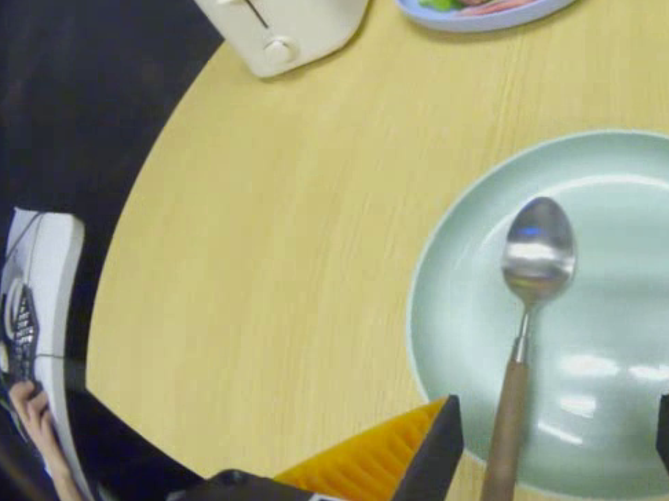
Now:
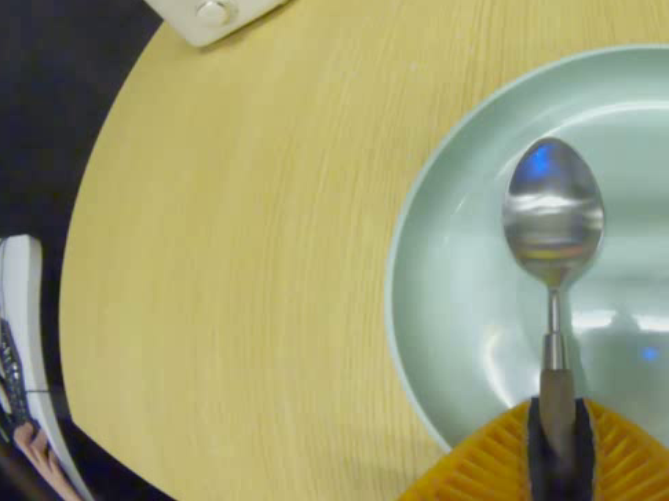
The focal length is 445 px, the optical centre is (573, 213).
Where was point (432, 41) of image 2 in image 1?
[462, 107]
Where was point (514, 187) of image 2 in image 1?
[511, 234]
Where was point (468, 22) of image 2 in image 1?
[493, 93]
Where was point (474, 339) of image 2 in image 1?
[469, 348]
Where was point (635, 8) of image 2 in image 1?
[631, 91]
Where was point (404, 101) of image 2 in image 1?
[435, 157]
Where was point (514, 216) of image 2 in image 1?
[509, 258]
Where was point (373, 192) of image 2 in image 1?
[404, 229]
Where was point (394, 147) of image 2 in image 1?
[424, 195]
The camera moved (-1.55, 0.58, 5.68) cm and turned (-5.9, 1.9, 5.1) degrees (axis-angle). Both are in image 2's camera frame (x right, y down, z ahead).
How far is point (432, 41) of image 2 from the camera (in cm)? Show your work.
Same point in image 1: (462, 107)
Lens distortion: too large to triangulate
Estimated depth ~ 23.3 cm
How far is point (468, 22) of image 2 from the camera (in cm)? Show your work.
Same point in image 1: (493, 93)
Lens distortion: too large to triangulate
Estimated depth ~ 23.8 cm
